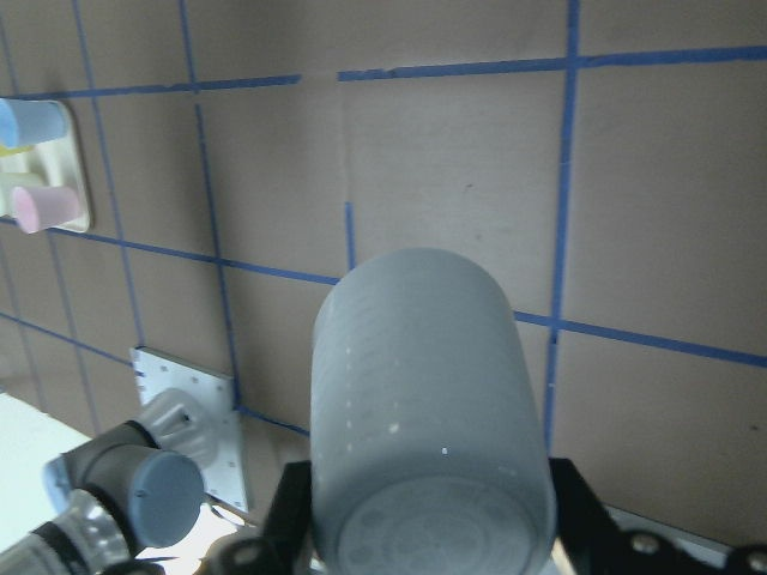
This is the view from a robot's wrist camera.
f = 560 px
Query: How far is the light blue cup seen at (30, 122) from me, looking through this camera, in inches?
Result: Approximately 33.9 in
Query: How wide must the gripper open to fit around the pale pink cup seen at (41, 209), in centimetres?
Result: Approximately 6.7 cm
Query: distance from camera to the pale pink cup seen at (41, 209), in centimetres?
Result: Approximately 89.6 cm
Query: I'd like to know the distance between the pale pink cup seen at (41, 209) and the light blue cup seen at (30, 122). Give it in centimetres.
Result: Approximately 13.4 cm
